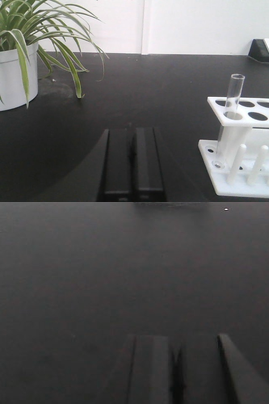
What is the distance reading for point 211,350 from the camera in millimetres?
107

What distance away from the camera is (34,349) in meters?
0.396

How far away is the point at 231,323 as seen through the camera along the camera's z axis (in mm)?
407

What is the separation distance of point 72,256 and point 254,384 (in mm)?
488

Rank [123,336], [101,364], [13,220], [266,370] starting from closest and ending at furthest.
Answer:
[266,370] < [101,364] < [123,336] < [13,220]

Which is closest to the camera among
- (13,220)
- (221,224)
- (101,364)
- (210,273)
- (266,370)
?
(266,370)

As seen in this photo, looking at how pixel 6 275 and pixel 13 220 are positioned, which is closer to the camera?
pixel 6 275

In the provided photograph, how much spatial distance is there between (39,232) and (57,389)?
35.2 centimetres

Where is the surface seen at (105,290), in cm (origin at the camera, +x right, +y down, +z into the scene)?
(-3.4, -1.5, 47.8)

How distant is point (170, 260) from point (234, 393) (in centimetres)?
45.3

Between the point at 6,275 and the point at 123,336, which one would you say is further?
the point at 6,275

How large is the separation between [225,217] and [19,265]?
1.105 feet

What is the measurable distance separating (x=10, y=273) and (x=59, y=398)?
0.782 ft

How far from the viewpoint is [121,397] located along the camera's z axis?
3.52 inches

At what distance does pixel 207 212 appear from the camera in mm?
677

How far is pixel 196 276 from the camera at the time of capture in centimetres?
49.2

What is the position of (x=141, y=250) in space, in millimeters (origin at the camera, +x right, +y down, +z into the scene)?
(9, -73, 562)

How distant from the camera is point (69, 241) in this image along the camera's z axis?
60.4 cm

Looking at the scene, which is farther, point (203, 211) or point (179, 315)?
point (203, 211)

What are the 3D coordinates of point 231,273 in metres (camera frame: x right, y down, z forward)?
(0.122, -0.036, 0.494)

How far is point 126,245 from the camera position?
583 mm

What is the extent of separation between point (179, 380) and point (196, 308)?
343mm

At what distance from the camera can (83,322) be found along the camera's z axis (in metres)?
0.427
